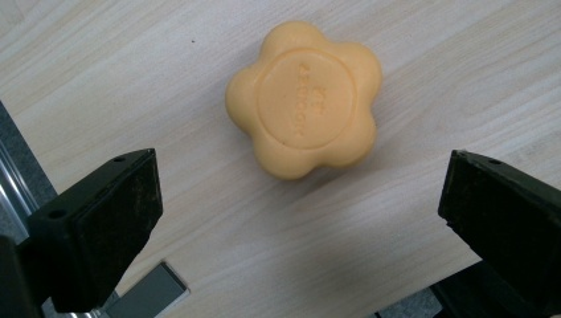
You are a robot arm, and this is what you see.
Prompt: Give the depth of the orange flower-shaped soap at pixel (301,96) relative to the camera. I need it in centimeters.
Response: Approx. 11.1 cm.

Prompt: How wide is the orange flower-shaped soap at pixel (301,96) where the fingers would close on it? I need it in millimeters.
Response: Approx. 60 mm.

